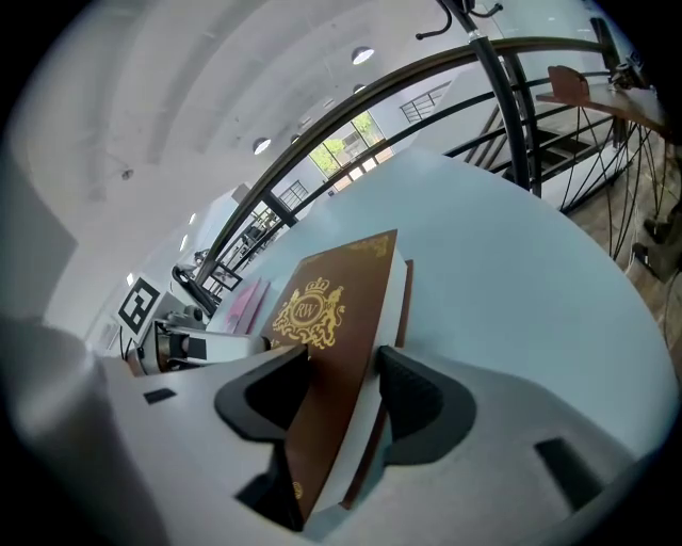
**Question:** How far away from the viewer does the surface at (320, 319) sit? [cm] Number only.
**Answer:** 12.6

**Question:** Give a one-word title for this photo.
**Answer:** Book

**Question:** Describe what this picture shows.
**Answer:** A gripper with black fingertips is around a brown book with a gold crest, above a pale table beside a dark metal railing.

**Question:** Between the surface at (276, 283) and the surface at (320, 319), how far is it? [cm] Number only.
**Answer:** 30.6

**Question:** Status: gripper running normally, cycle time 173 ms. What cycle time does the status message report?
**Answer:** 173 ms

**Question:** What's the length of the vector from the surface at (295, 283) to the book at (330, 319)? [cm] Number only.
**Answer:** 6.7

